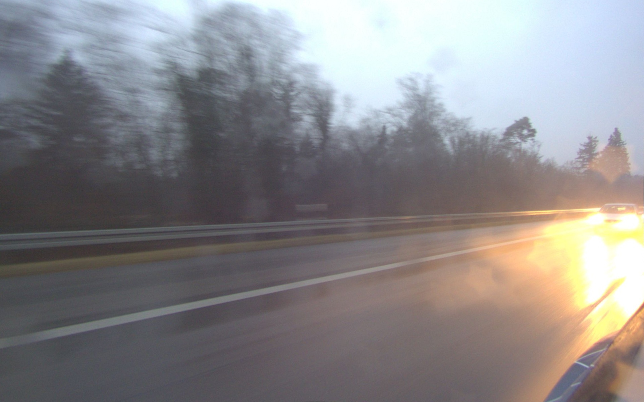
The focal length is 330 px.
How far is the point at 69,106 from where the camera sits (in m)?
13.2

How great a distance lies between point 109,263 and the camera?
7582mm

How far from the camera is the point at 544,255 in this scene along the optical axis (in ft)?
28.7

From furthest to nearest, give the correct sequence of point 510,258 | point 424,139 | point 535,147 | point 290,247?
1. point 535,147
2. point 424,139
3. point 290,247
4. point 510,258

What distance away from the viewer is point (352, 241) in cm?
1183

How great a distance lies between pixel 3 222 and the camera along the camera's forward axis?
41.6 feet

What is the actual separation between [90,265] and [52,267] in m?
0.66

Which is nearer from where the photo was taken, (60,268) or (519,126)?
(60,268)

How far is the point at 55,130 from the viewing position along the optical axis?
43.6 feet

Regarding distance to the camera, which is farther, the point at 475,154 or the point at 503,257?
the point at 475,154

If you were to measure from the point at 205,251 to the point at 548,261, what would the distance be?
343 inches

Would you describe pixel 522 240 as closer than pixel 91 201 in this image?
Yes

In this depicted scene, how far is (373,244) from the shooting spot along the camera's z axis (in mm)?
10966

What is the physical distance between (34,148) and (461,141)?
64.4m

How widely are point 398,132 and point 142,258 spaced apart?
23.6 metres

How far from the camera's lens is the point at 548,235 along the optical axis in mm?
14625

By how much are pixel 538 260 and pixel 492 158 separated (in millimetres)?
52902

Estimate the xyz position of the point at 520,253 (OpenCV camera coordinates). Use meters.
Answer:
(5.66, 1.50, 9.29)

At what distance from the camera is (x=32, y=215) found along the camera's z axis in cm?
1251

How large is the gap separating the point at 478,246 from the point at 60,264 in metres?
11.2

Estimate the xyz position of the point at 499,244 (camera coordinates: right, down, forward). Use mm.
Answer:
(6224, 1539, 11367)

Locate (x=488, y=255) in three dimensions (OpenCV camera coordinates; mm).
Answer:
(4545, 1487, 8838)

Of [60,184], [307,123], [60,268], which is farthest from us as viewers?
[60,184]
